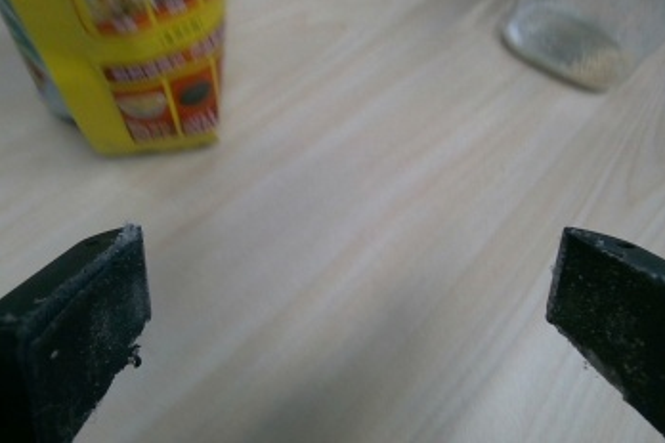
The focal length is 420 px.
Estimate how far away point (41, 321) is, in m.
0.06
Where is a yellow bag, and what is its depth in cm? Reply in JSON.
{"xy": [125, 41], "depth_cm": 11.6}
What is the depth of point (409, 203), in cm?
17.4
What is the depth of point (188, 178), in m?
0.17
